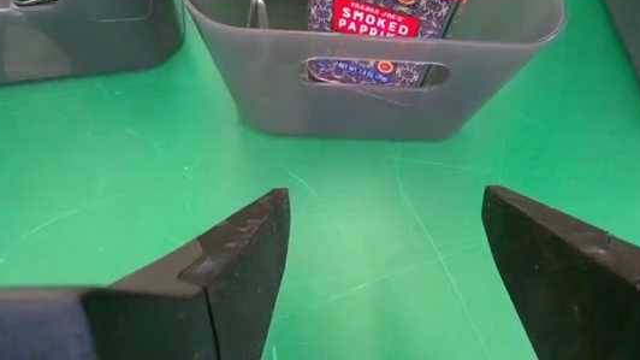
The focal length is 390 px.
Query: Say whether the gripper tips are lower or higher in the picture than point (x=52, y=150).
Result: The gripper tips are lower in the picture.
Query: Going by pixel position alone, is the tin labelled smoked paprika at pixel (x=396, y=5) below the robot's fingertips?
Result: No.
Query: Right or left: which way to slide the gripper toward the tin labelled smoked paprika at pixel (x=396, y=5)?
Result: Measured against the claw, the tin labelled smoked paprika at pixel (x=396, y=5) lies right.
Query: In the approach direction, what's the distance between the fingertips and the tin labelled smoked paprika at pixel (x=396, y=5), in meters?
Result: The remaining forward travel before the fingers are even with the tin labelled smoked paprika at pixel (x=396, y=5) is 0.077 m.
